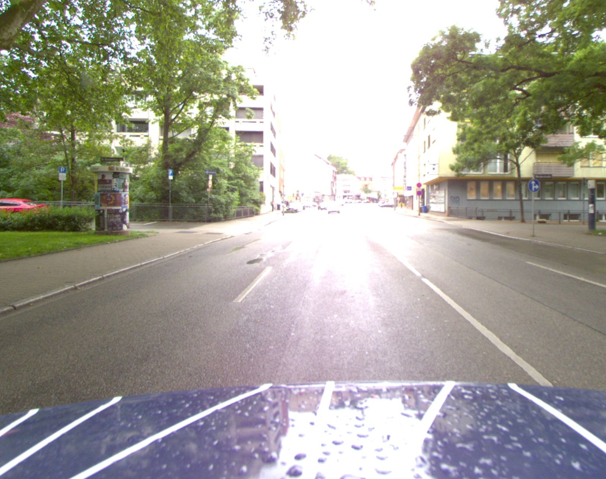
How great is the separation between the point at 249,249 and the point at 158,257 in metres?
3.01

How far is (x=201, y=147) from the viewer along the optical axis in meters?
25.8

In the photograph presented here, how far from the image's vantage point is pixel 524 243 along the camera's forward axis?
13594 millimetres

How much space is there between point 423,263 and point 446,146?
26553 mm

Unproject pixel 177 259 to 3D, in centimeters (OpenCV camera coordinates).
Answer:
(-368, 53, 1107)

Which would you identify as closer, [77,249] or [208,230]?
[77,249]

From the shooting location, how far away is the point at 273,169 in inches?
2155

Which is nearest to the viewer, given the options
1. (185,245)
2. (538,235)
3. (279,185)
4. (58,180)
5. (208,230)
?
(185,245)

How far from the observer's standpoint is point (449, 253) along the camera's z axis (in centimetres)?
1092

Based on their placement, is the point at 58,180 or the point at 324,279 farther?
the point at 58,180

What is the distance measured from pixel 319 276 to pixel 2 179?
2851 centimetres

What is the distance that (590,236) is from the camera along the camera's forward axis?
48.3ft

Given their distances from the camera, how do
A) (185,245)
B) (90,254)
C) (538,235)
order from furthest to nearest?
(538,235)
(185,245)
(90,254)

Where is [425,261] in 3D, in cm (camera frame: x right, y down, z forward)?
(332, 58, 937)

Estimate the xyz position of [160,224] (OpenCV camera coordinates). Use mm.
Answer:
(-8723, -1002, 22815)

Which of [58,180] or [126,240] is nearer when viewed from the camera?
[126,240]

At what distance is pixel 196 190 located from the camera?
26.2 m

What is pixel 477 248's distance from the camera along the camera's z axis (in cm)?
1227

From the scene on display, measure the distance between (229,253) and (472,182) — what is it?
29.1 metres

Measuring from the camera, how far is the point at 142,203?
2609 centimetres

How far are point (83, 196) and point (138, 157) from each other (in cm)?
555

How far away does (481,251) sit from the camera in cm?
1158

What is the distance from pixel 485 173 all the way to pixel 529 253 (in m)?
23.6
